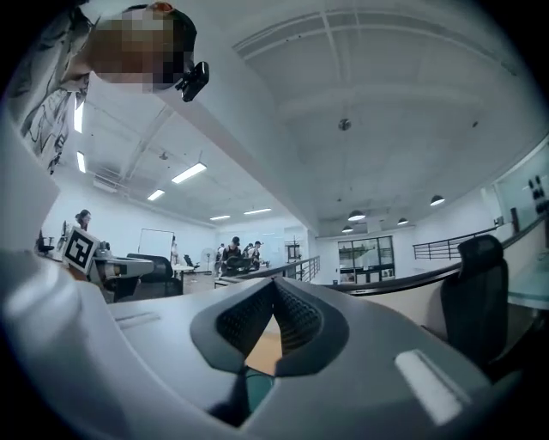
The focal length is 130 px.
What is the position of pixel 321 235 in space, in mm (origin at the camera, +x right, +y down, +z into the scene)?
(2389, 1032, 6454)

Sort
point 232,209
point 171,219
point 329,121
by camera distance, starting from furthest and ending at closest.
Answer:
point 232,209 > point 171,219 > point 329,121

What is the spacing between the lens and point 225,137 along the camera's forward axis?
39.47 inches

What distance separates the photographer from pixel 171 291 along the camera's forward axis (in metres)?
0.689

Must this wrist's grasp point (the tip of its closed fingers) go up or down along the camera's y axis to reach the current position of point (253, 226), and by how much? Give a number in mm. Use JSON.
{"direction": "down", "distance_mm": 465}

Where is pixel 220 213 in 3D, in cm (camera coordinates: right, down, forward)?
(-303.1, -13.6, 691.4)

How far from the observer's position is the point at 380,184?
4007 mm

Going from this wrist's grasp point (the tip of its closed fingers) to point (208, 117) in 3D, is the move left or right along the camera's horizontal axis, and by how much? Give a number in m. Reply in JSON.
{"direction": "left", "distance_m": 0.499}

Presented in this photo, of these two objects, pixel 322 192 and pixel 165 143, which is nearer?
pixel 165 143

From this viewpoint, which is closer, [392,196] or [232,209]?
[392,196]

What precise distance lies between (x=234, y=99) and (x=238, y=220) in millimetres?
6069

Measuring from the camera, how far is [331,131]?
2.326m

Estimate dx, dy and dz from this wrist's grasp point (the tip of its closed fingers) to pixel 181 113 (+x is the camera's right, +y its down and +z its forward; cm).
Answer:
(-69.8, -82.1, 58.6)

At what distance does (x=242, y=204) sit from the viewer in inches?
248.67

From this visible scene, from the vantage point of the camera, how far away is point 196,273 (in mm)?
5742

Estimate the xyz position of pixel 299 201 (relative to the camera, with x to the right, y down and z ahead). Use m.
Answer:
(0.597, -0.351, 3.090)

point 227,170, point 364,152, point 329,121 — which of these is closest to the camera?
point 329,121

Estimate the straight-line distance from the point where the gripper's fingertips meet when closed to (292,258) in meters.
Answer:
5.477

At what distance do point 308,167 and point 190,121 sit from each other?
3234mm

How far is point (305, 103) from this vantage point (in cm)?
180.0

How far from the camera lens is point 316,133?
2.422 m

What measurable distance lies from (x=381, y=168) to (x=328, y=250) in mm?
4415

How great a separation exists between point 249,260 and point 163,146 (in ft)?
11.373

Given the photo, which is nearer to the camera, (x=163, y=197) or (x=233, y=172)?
(x=233, y=172)

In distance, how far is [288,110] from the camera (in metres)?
1.942

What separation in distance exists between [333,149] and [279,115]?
159.3cm

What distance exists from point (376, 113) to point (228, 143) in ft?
9.262
